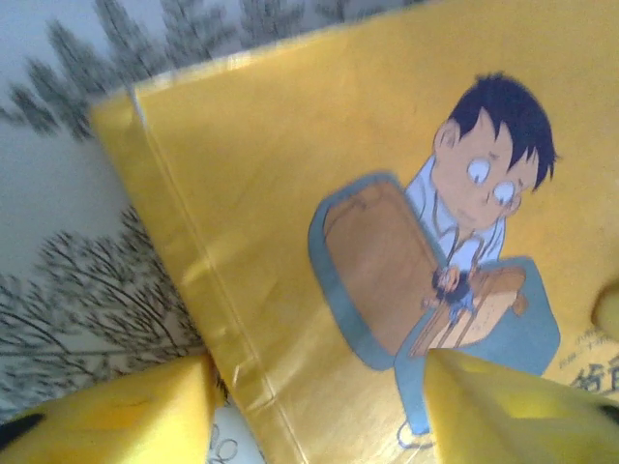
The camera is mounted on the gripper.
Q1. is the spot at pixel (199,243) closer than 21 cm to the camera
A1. Yes.

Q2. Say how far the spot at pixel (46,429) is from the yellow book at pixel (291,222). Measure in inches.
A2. 2.4 in.

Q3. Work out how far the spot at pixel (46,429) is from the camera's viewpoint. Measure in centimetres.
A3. 6.1 cm.

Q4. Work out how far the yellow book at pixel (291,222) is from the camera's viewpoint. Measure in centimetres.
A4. 9.3 cm.

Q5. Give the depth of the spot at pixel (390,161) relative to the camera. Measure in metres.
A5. 0.102 m.

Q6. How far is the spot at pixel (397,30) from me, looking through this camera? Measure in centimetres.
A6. 9.9 cm.

